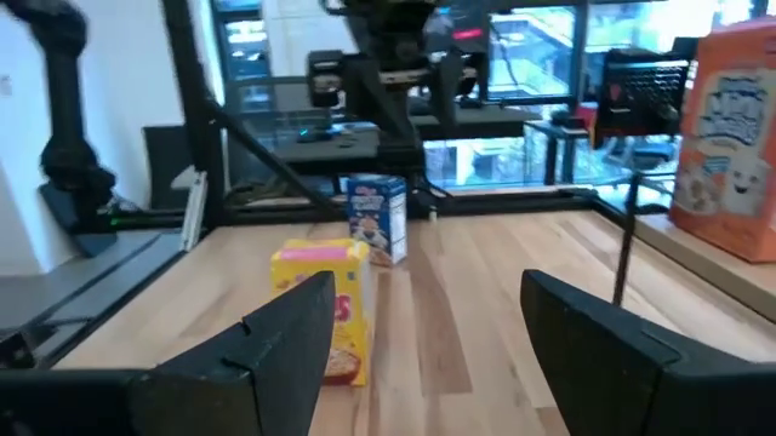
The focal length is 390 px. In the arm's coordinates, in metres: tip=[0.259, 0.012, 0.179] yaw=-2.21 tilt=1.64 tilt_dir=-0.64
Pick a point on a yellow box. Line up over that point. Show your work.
Yellow box: pixel (352, 286)
Going straight down, the gripper lands: below the image
Offset right in the image: about -0.048 m
Offset up in the image: about 0.187 m
Image right, in the arm's axes = (cos(yaw), sin(yaw)) = (cos(-2.21), sin(-2.21)) = (-0.597, -0.803)
Image up, in the arm's axes = (-sin(yaw), cos(yaw)) = (0.803, -0.597)
Move = offset right * image right + offset up * image up = -0.048 * (-0.597, -0.803) + 0.187 * (0.803, -0.597) = (0.179, -0.073) m
Goal = tip + move = (0.259, 0.012) + (0.179, -0.073) = (0.438, -0.061) m
Length of the move = sqrt(0.179^2 + (-0.073)^2) = 0.193 m
Lined up already (within 0.02 m)? 0.193 >= 0.02, so no
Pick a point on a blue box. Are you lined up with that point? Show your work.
Blue box: pixel (377, 218)
Going straight down, the gripper lands: below the image
Offset right in the image: about -0.039 m
Offset up in the image: about 0.427 m
Image right, in the arm's axes = (cos(yaw), sin(yaw)) = (cos(-2.21), sin(-2.21)) = (-0.597, -0.803)
Image up, in the arm's axes = (-sin(yaw), cos(yaw)) = (0.803, -0.597)
Move = offset right * image right + offset up * image up = -0.039 * (-0.597, -0.803) + 0.427 * (0.803, -0.597) = (0.366, -0.224) m
Goal = tip + move = (0.259, 0.012) + (0.366, -0.224) = (0.625, -0.212) m
Length of the move = sqrt(0.366^2 + (-0.224)^2) = 0.429 m
Lined up (within 0.02 m)? 0.429 >= 0.02, so no
